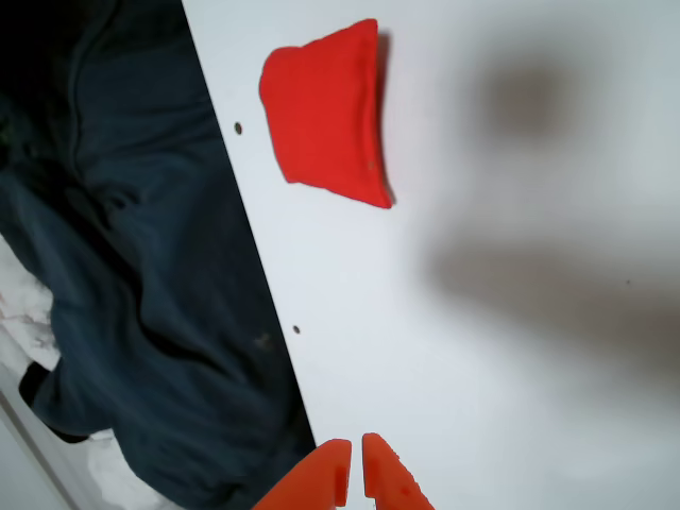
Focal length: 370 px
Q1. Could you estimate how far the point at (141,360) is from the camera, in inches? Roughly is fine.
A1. 18 in

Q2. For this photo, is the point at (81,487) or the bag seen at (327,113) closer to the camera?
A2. the bag seen at (327,113)

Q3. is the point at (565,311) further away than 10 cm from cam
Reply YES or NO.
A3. YES

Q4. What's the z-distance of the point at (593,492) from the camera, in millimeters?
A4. 189 mm

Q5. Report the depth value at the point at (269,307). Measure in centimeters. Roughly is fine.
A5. 42 cm

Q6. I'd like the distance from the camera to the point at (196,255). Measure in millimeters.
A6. 383 mm

